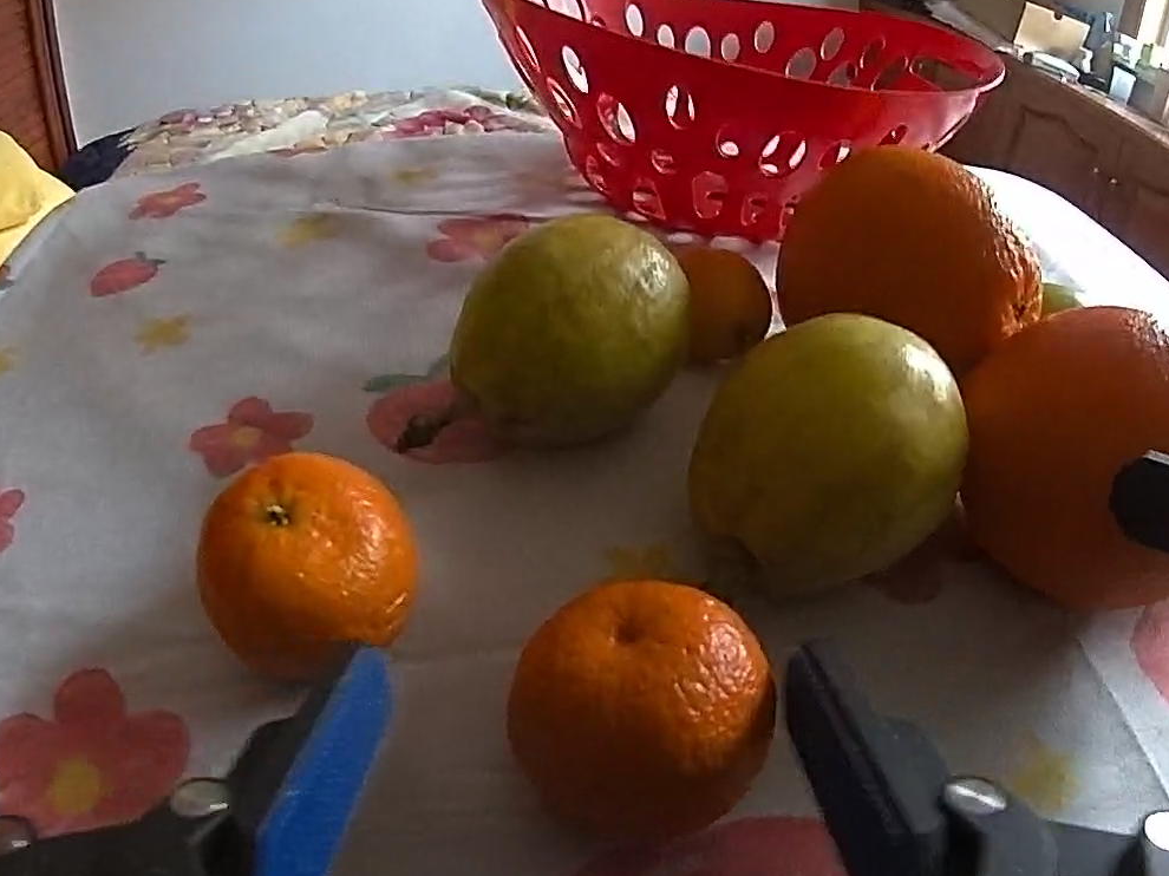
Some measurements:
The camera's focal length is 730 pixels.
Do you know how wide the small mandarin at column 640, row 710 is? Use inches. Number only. 1.7
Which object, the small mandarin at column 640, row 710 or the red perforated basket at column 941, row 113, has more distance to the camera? red perforated basket
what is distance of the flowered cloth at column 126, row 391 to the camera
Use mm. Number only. 199
